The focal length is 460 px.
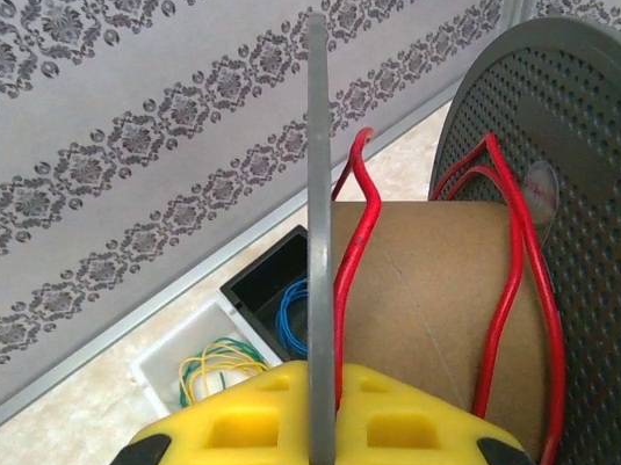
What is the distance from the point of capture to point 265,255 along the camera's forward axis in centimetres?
52.8

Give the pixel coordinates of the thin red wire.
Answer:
(513, 276)

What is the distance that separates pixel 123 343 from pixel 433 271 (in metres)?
0.55

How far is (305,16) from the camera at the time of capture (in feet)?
1.72

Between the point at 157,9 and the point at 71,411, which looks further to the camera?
the point at 71,411

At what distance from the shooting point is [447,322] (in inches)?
4.45

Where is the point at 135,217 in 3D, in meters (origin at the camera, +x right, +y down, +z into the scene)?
(-0.208, -0.018, 0.546)

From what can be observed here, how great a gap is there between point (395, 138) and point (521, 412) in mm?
643

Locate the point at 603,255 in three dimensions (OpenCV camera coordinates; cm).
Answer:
(6.3, 0.5, 9.6)

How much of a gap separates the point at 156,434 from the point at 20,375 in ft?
2.08

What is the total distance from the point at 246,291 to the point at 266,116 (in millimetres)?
222

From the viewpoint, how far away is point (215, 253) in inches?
26.07

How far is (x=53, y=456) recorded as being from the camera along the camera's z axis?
516 mm

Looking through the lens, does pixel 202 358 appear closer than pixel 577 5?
Yes

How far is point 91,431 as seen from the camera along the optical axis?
1.720 feet

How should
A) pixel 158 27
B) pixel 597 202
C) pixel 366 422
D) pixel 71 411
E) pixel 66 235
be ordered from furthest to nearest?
1. pixel 71 411
2. pixel 66 235
3. pixel 158 27
4. pixel 597 202
5. pixel 366 422

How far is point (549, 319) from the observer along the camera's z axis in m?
0.11

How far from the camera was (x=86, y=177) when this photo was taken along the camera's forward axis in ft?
1.57
